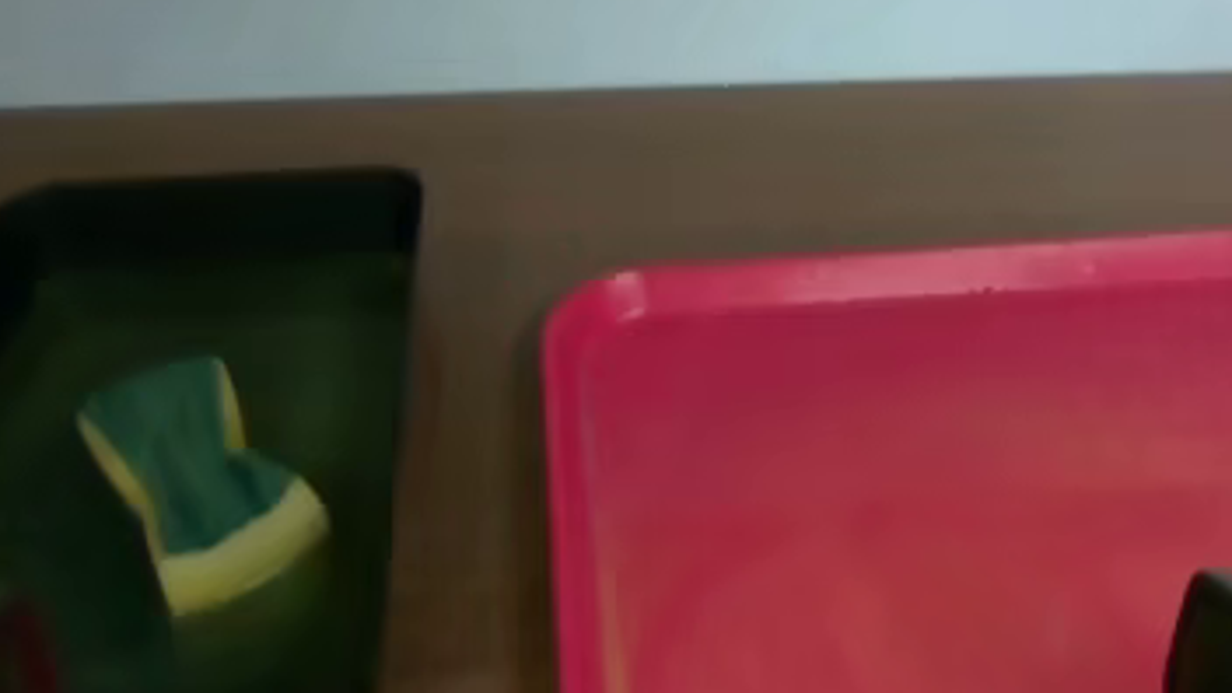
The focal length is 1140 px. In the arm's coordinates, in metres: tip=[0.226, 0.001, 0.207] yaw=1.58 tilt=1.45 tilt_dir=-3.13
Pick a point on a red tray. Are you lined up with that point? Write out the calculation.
Red tray: at (915, 460)
Where the gripper would land if lowered straight down: below the image
Gap right in the image ≈ 0.108 m
Gap up in the image ≈ 0.244 m
Image right, in the arm's axes = (cos(yaw), sin(yaw)) = (cos(1.58), sin(1.58)) = (-0.009, 1.000)
Image up, in the arm's axes = (-sin(yaw), cos(yaw)) = (-1.000, -0.009)
Move = gap right × image right + gap up × image up = 0.108 × (-0.009, 1.000) + 0.244 × (-1.000, -0.009) = (-0.245, 0.106) m
Target = tip + move = (0.226, 0.001) + (-0.245, 0.106) = (-0.019, 0.107) m
Length of the move = √((-0.245)² + 0.106²) = 0.267 m
Lined up (within 0.02 m)? 0.267 ≥ 0.02, so no
